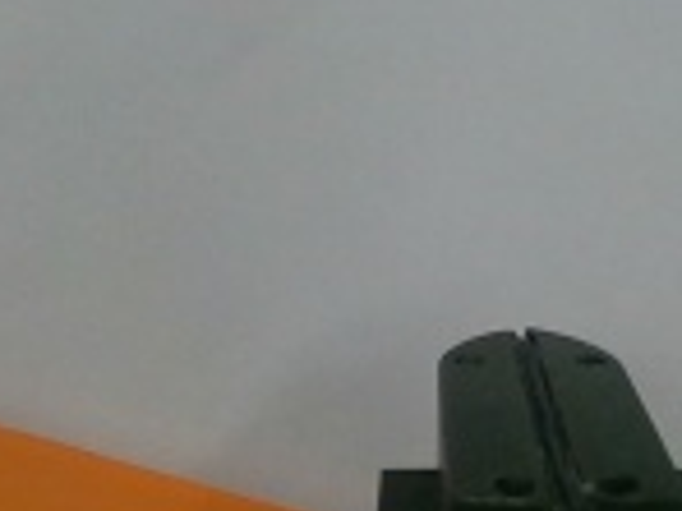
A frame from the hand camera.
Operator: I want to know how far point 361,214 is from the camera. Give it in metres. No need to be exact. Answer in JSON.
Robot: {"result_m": 0.14}
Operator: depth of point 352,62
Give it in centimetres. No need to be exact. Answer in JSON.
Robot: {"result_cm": 15}
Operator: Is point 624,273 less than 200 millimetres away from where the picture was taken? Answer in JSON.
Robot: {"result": true}
